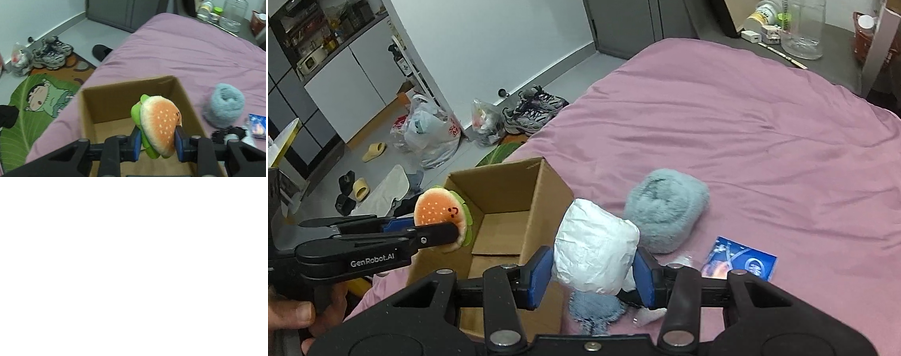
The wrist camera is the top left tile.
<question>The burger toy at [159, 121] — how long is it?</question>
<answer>The longest measurement of the burger toy at [159, 121] is around 2.1 inches.</answer>
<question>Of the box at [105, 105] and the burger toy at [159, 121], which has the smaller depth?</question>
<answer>Comparing how far the box at [105, 105] and the burger toy at [159, 121] are from the camera, the nearer is the burger toy.</answer>
